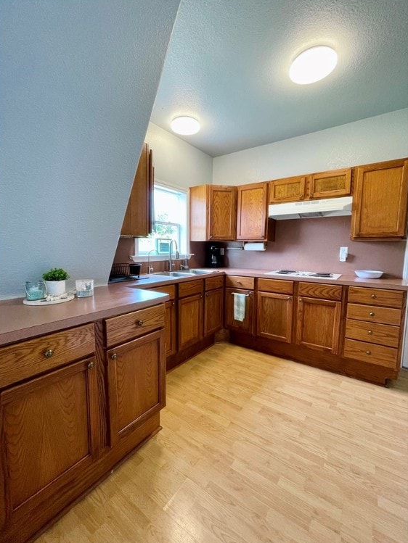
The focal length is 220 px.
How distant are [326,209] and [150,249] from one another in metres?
2.04

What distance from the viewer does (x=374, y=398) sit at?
1905mm

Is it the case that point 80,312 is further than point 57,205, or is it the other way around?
point 57,205

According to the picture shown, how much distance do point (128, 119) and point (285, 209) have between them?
1975mm

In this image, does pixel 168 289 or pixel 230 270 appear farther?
pixel 230 270

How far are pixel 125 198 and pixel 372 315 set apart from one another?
2354mm

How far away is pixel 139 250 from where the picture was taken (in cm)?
259

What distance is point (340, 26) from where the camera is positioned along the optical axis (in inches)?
56.6

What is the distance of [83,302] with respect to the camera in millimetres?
1283

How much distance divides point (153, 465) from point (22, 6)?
2143 millimetres

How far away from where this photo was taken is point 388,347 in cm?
200

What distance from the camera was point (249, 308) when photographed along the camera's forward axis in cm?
274

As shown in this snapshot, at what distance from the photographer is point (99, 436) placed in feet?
3.72

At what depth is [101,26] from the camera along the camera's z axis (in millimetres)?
955

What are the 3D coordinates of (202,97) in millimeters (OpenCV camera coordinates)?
(-10, -1627, 2105)

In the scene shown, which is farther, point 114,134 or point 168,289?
point 168,289

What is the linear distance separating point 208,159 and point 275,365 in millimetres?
3084

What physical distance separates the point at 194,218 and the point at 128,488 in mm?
2788

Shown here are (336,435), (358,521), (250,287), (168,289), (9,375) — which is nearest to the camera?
(9,375)

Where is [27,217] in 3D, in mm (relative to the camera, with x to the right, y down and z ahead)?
(-956, -289, 1206)

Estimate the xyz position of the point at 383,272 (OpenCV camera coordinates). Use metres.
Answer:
(1.98, 0.01, 2.47)

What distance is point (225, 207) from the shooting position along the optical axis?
3122 millimetres

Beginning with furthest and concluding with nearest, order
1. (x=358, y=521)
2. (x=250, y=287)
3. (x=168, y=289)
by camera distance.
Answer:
(x=250, y=287) → (x=168, y=289) → (x=358, y=521)
